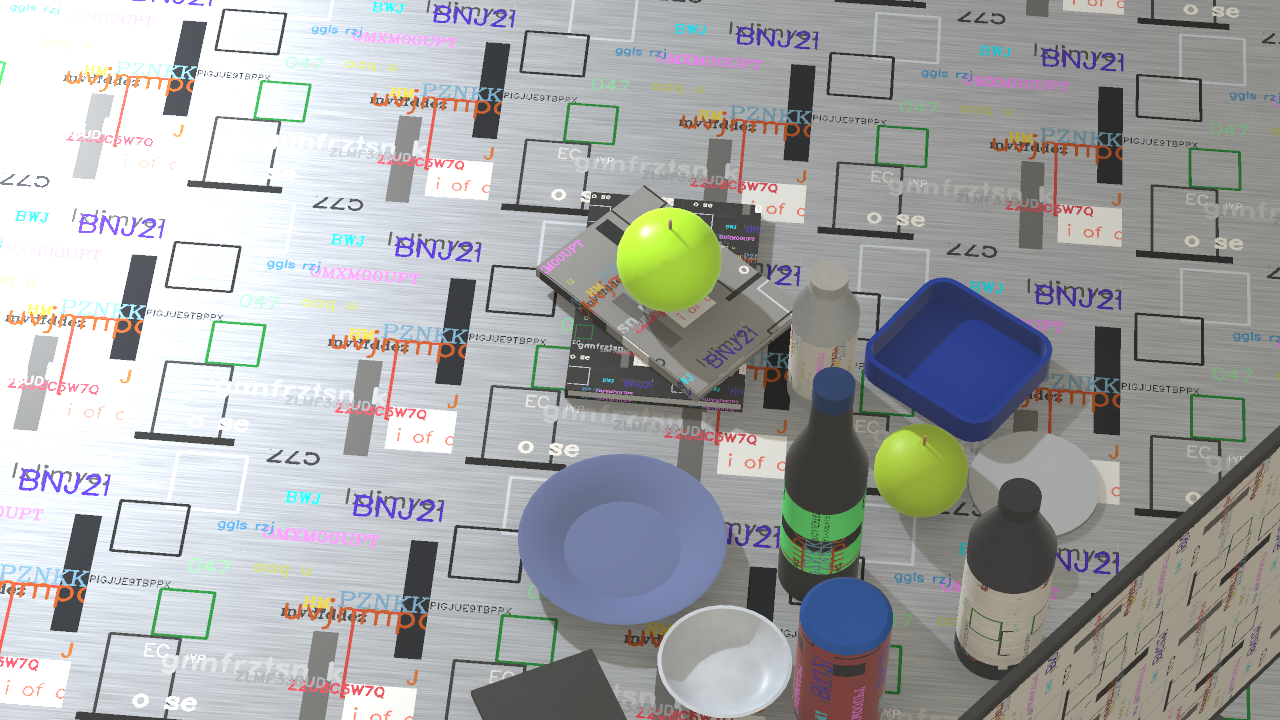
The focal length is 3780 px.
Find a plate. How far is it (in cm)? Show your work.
Location: (622, 539)
Endpoints: (518, 539), (726, 539)
Size in pixels = 726 − 518 = 208 px
Physical size ≈ 15.5 cm
Depth = focal length × physical size / size in pixels = 3780 × 15.5 / 208 = 281.7 cm
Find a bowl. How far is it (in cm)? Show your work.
Location: (724, 661)
Endpoints: (657, 661), (791, 661)
Size in pixels = 791 − 657 = 134 px
Physical size ≈ 9.8 cm
Depth = focal length × physical size / size in pixels = 3780 × 9.8 / 134 = 276.4 cm
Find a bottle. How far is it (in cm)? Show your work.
Location: (1005, 582)
Endpoints: (964, 572), (1050, 585)
Size in pixels = √((1050 − 964)² + (585 − 572)²) = 87 px
Physical size ≈ 6.2 cm
Depth = focal length × physical size / size in pixels = 3780 × 6.2 / 87 = 269.4 cm
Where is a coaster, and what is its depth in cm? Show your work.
Location: (1045, 467)
Endpoints: (973, 461), (1098, 498)
Size in pixels = √((1098 − 973)² + (498 − 461)²) = 130 px
Physical size ≈ 9.9 cm
Depth = focal length × physical size / size in pixels = 3780 × 9.9 / 130 = 287.9 cm
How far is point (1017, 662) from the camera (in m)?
2.754
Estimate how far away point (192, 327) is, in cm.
296.2
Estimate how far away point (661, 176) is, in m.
3.064
